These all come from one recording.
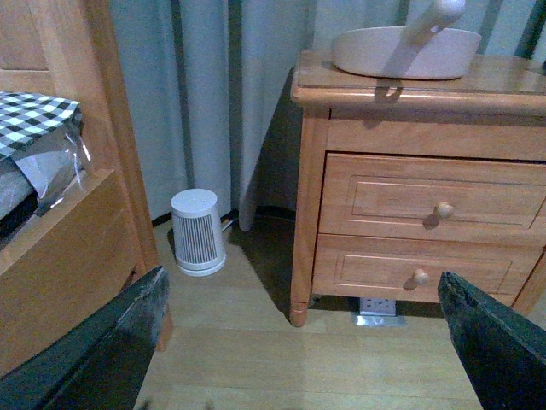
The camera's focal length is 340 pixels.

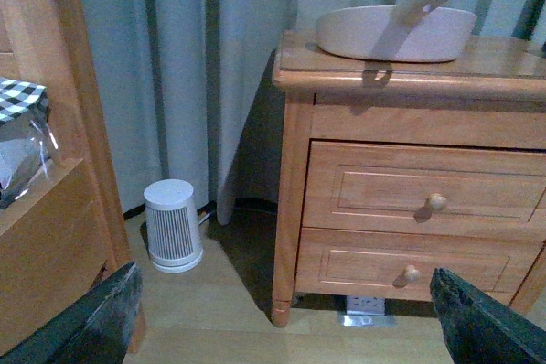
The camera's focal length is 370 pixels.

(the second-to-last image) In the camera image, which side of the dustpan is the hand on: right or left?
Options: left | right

left

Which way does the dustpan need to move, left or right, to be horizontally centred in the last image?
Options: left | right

left

